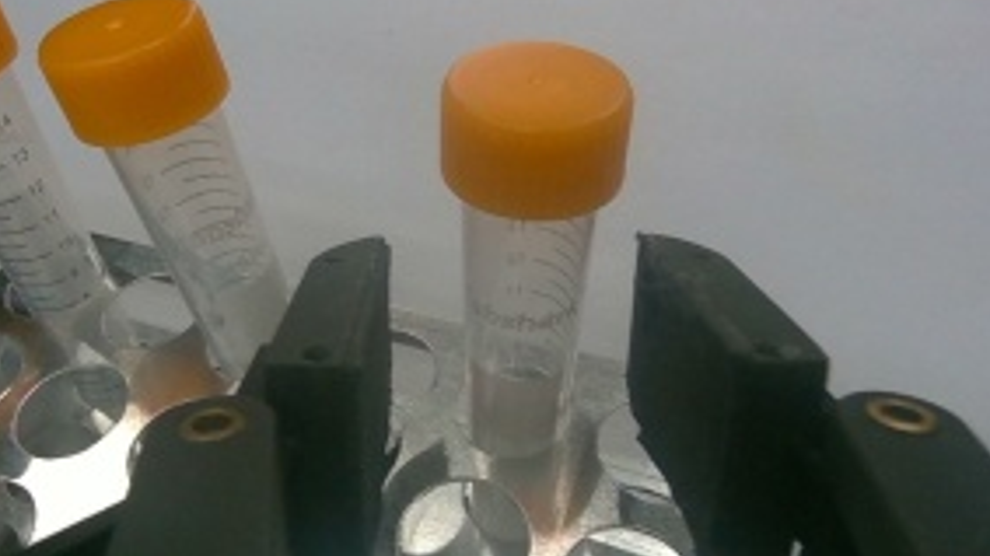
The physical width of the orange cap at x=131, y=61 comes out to 0.8 in.
